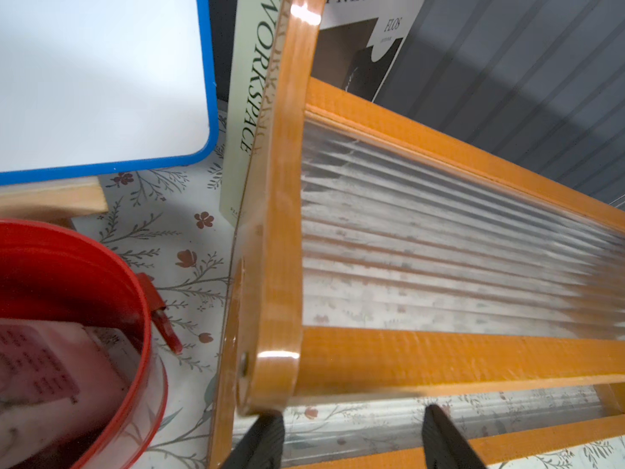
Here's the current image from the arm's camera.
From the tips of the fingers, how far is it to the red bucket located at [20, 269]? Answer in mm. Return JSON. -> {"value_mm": 152}
